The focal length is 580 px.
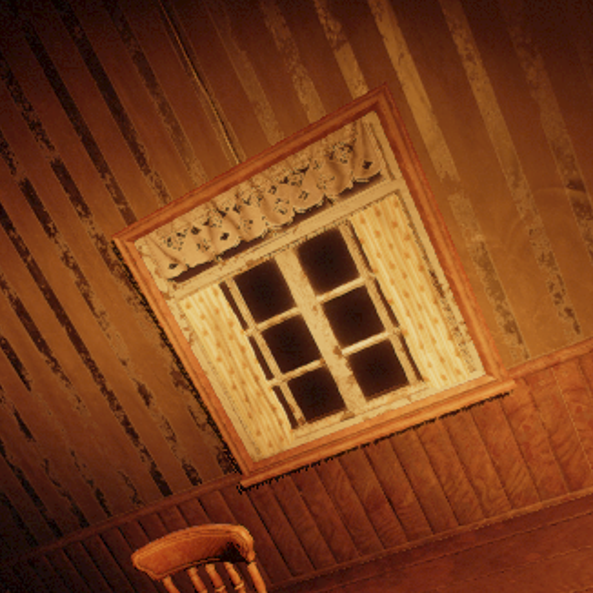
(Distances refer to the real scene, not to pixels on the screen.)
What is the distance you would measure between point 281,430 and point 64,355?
1.39 metres

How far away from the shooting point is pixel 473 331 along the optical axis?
318 cm

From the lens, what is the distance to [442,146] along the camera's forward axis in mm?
3054

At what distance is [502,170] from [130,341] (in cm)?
215

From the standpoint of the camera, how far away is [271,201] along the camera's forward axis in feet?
10.1

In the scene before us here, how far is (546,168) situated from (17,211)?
9.04ft

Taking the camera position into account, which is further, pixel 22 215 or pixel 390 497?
pixel 390 497

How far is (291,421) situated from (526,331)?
5.95 meters

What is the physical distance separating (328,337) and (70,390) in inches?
63.6

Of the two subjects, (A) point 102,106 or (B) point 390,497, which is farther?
(B) point 390,497

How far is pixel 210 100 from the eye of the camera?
119 inches

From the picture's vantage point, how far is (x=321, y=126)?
296cm

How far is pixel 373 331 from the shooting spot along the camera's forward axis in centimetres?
1107

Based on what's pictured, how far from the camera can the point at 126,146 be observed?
10.1ft

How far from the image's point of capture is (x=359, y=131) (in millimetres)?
2984

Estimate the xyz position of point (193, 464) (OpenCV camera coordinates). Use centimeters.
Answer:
(-65, 106, 351)

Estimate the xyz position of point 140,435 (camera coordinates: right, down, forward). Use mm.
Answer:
(-981, 874, 3475)

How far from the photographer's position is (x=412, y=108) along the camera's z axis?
302 cm

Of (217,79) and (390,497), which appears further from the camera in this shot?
(390,497)

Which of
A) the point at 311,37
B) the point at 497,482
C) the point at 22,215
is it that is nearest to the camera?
the point at 311,37

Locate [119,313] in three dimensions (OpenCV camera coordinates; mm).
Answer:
(-1046, 105, 3298)

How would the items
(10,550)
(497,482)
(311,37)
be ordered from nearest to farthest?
1. (311,37)
2. (497,482)
3. (10,550)

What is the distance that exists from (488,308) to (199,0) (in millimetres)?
2105
